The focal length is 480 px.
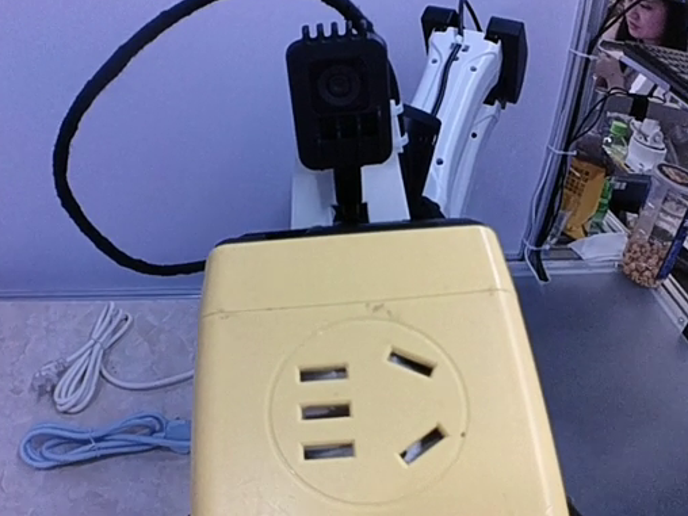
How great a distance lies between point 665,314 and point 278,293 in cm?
81.6

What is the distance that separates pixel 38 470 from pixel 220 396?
52.9cm

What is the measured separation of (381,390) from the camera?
71 millimetres

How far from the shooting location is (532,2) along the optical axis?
53.5 cm

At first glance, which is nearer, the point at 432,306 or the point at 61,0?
the point at 432,306

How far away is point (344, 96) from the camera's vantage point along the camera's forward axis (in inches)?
6.28

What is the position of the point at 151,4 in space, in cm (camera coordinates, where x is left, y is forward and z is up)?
(24.2, 50.3, 31.2)

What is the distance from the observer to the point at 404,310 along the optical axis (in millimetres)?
78

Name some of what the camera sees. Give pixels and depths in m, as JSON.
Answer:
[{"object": "cube", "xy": [371, 390], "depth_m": 0.071}]

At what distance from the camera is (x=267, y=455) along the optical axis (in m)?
0.07

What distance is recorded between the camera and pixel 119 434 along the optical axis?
0.46 meters

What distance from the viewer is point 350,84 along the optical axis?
15.8cm

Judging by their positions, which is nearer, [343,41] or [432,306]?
[432,306]

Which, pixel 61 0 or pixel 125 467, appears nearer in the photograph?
pixel 125 467

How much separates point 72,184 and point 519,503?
730mm

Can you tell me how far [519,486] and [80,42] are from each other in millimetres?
665

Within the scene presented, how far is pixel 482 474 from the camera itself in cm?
6.3

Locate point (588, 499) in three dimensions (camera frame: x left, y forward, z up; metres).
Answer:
(-0.263, 0.427, -0.263)
